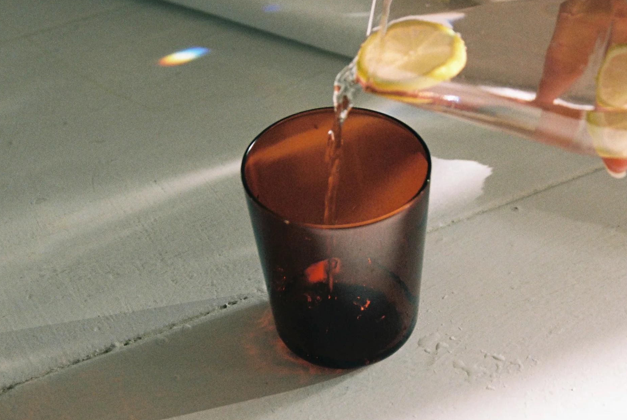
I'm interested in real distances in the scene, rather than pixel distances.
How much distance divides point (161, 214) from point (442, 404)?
0.71 ft

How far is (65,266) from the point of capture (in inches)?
25.0

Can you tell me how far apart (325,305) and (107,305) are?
15 cm

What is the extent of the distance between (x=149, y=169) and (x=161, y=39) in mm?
137

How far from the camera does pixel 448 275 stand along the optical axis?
61cm

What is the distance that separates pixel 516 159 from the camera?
0.68 metres

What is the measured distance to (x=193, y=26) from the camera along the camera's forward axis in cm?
80

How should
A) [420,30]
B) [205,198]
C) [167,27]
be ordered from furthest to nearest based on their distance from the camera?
[167,27] > [205,198] > [420,30]

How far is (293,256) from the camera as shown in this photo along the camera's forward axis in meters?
0.49

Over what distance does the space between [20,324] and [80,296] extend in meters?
0.03

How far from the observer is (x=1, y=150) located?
712mm

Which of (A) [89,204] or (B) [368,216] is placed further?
(A) [89,204]

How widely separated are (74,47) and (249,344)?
0.31m

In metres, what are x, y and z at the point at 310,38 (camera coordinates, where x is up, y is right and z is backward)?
(0.12, 0.00, -0.76)

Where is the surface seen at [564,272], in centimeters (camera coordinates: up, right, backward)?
(-4, 14, -60)

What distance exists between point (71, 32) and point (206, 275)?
10.6 inches

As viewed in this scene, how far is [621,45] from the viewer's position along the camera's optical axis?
1.65ft

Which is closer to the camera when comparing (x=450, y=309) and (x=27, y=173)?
(x=450, y=309)

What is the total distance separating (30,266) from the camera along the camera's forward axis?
636mm

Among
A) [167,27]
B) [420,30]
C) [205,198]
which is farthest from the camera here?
[167,27]

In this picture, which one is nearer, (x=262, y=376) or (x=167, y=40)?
(x=262, y=376)

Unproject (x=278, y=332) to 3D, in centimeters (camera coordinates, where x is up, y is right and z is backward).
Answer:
(-7, -2, -58)

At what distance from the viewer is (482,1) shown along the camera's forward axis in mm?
516
